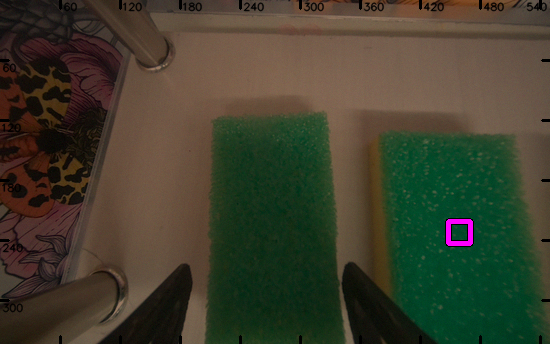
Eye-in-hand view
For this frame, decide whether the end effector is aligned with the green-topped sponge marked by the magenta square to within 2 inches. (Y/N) N.
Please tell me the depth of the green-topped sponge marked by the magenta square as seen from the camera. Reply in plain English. It's 3.7 inches away.
